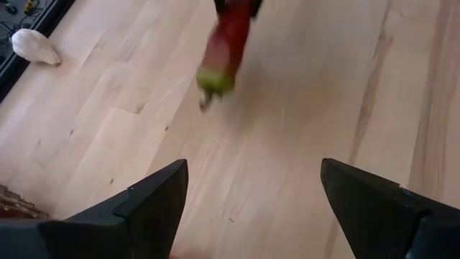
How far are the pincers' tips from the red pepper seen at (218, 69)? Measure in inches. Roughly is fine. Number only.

4

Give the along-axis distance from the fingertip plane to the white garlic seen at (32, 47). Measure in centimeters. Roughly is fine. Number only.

26

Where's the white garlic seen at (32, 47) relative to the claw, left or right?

left

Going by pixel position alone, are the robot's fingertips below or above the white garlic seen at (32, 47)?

below

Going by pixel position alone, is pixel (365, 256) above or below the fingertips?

below

